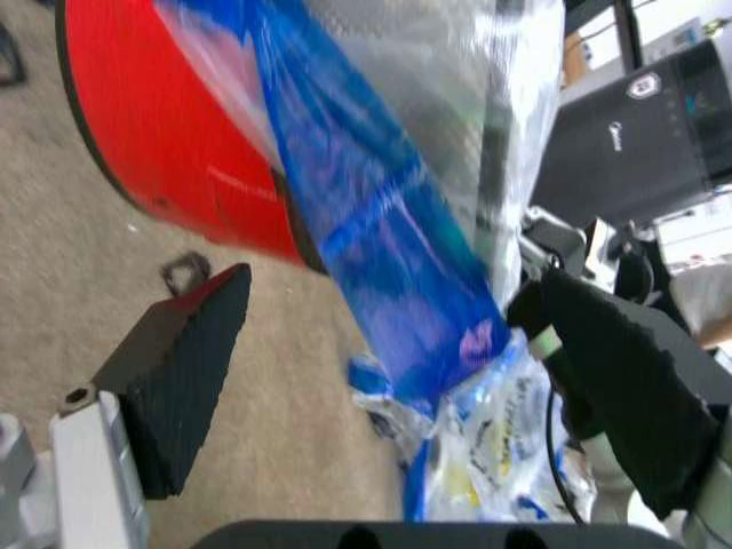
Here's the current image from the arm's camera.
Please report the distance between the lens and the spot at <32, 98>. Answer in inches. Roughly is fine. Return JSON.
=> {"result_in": 15}
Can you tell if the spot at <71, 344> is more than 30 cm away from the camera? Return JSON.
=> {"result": true}
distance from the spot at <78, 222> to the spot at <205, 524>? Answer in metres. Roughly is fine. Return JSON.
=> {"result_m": 0.29}
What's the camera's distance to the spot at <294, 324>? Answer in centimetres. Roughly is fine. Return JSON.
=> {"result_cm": 61}
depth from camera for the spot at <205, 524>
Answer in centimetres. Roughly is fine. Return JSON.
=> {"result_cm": 43}
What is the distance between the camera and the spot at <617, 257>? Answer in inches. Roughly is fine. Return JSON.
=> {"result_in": 11}
